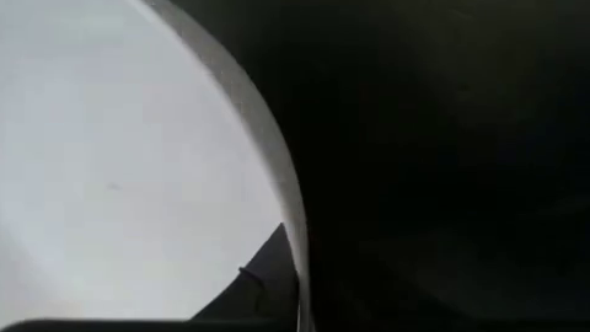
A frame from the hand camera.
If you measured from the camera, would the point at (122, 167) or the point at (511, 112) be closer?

The point at (511, 112)

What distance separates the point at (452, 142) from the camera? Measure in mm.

Approximately 114 millimetres

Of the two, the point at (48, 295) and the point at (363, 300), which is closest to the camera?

The point at (363, 300)

